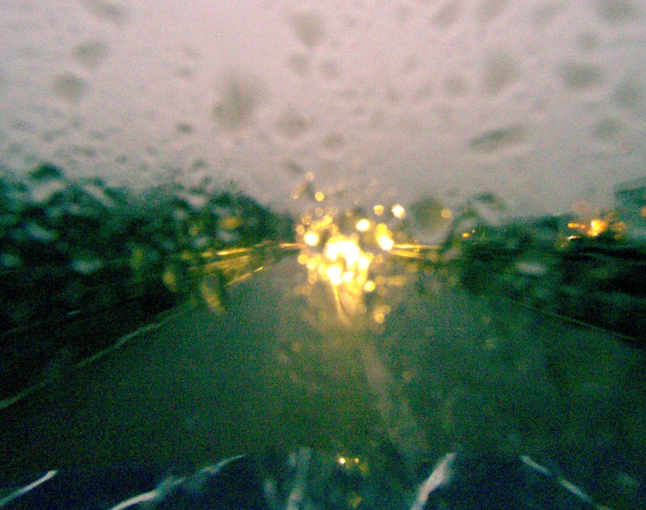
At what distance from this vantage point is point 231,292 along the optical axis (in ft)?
46.6

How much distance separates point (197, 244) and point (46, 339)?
2001 cm

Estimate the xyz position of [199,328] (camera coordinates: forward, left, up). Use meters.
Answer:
(8.29, 2.44, -1.43)

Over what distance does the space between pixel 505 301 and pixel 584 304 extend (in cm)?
177

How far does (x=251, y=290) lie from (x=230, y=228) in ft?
79.4

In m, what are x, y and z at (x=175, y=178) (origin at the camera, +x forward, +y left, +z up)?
(31.03, 11.00, 5.68)

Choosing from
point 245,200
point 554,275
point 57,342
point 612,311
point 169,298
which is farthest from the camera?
point 245,200

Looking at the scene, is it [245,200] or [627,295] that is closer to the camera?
[627,295]

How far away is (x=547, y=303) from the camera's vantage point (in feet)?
32.2

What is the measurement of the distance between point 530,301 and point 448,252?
9.45 m

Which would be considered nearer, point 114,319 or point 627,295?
point 627,295

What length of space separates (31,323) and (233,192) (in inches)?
1366

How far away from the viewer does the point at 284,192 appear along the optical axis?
10.1ft

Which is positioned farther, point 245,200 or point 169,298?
point 245,200

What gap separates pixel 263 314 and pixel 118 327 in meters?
3.03

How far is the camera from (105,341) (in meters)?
7.14

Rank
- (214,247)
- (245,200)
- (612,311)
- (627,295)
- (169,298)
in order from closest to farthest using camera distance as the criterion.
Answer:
(627,295), (612,311), (169,298), (214,247), (245,200)

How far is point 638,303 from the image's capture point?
287 inches

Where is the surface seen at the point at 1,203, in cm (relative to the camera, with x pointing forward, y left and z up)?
(7572, 5932, 944)

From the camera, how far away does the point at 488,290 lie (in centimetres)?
1238

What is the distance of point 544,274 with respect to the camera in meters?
10.3

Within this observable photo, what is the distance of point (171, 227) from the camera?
950 inches

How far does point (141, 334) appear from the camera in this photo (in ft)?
26.0
